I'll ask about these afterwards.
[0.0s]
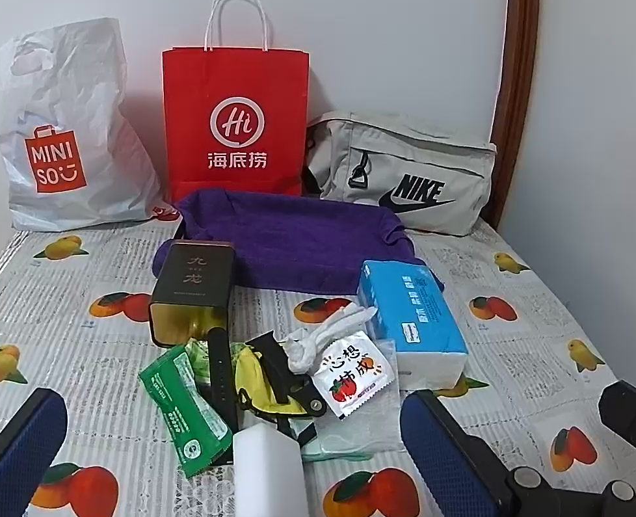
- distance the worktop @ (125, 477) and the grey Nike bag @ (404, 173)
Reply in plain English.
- The worktop @ (125, 477) and the grey Nike bag @ (404, 173) are 59.1 cm apart.
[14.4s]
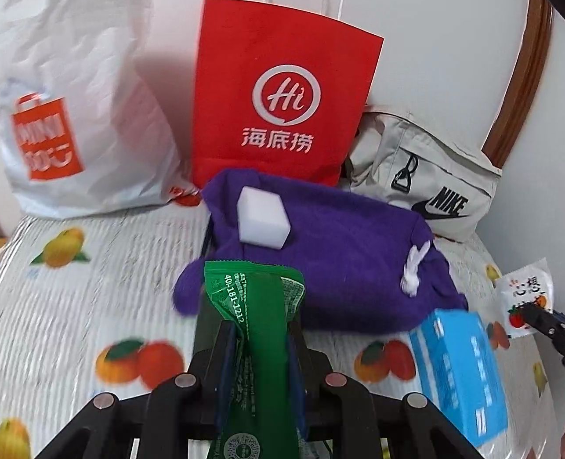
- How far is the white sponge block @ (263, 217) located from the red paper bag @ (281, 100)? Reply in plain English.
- The direct distance between the white sponge block @ (263, 217) and the red paper bag @ (281, 100) works out to 15.2 cm.
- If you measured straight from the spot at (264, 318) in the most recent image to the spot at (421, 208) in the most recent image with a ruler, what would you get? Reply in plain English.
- As the crow flies, the spot at (264, 318) in the most recent image to the spot at (421, 208) in the most recent image is 39.4 cm.
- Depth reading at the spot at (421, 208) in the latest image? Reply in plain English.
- The spot at (421, 208) in the latest image is at a depth of 41.5 cm.
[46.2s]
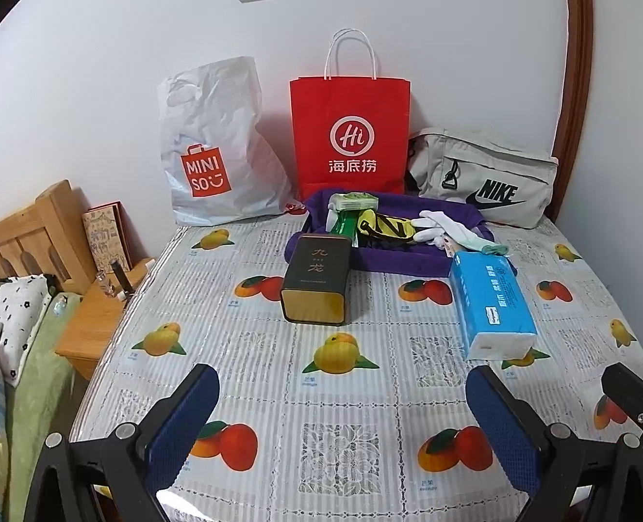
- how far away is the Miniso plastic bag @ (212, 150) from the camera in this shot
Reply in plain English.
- The distance from the camera to the Miniso plastic bag @ (212, 150) comes out to 47.0 cm.
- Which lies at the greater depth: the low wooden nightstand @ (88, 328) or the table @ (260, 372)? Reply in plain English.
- Given the low wooden nightstand @ (88, 328) and the table @ (260, 372), the farther one from the lens is the low wooden nightstand.
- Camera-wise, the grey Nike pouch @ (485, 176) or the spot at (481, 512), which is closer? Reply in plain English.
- Comparing the grey Nike pouch @ (485, 176) with the spot at (481, 512), the nearer to the camera is the spot at (481, 512).
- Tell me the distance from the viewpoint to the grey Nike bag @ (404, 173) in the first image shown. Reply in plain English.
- The grey Nike bag @ (404, 173) in the first image shown is at a depth of 65.7 cm.
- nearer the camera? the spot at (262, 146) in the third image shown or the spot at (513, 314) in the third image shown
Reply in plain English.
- The nearer to the camera, of the spot at (262, 146) in the third image shown and the spot at (513, 314) in the third image shown, is the spot at (513, 314) in the third image shown.
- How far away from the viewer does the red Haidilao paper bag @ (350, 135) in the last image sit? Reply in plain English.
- Seen from the camera, the red Haidilao paper bag @ (350, 135) in the last image lies at a depth of 54.5 cm.
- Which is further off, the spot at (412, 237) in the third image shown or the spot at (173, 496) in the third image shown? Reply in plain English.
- As for the spot at (412, 237) in the third image shown and the spot at (173, 496) in the third image shown, the farther away is the spot at (412, 237) in the third image shown.
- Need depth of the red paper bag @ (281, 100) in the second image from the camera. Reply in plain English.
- The red paper bag @ (281, 100) in the second image lies at roughly 31.4 cm from the camera.
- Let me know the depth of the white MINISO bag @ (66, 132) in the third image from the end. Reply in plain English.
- The white MINISO bag @ (66, 132) in the third image from the end sits 44.3 cm from the camera.
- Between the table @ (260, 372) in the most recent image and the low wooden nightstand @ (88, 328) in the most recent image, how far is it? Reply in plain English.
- The distance of the low wooden nightstand @ (88, 328) in the most recent image from the table @ (260, 372) in the most recent image is about 62.7 cm.
